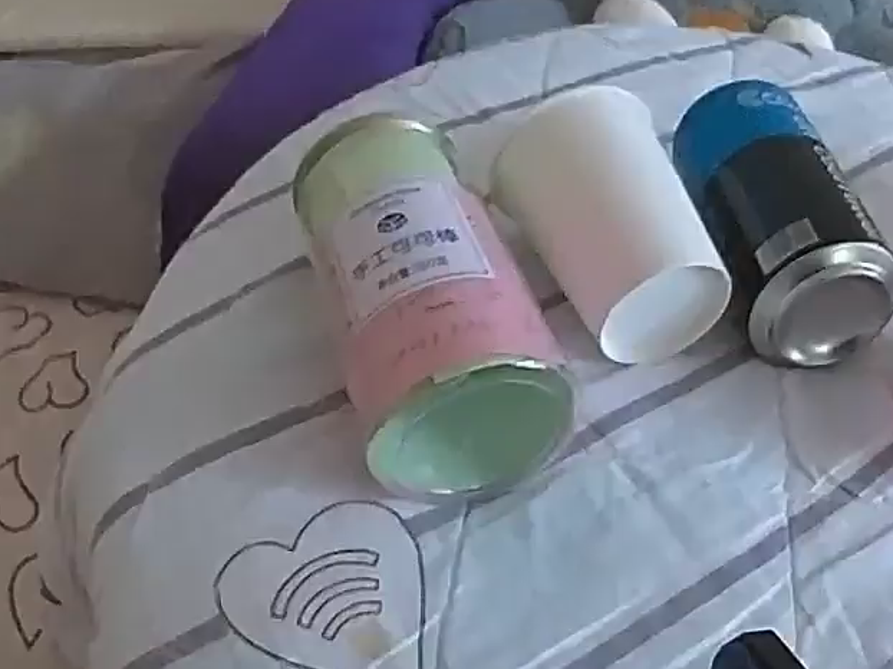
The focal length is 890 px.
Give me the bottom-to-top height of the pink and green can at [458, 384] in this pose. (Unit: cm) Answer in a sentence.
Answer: It stands 6.1 cm high.
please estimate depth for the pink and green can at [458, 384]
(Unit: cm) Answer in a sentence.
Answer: That's 24.0 cm.
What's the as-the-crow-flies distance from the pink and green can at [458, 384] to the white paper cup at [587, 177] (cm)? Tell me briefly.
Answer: Close to 10.6 cm.
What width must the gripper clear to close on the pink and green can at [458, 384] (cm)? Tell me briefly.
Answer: 5.8 cm wide.
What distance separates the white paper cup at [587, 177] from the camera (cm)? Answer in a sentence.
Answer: The camera is 29.5 cm from the white paper cup at [587, 177].
